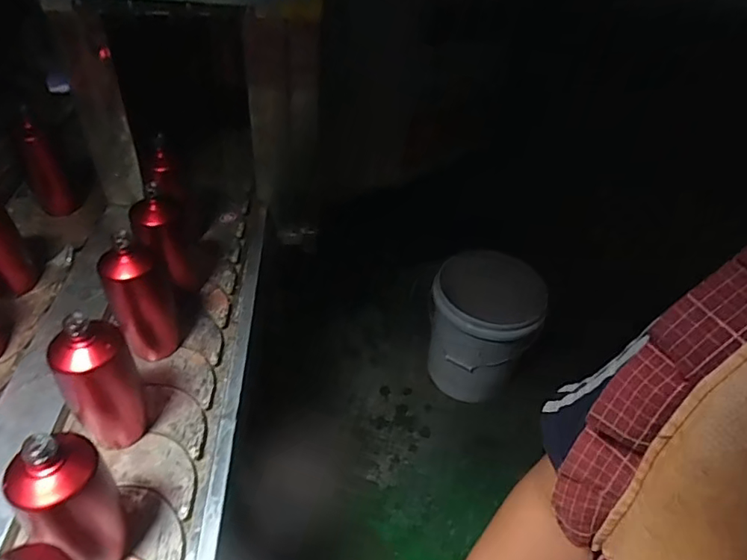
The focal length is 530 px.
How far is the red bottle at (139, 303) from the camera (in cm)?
75.1
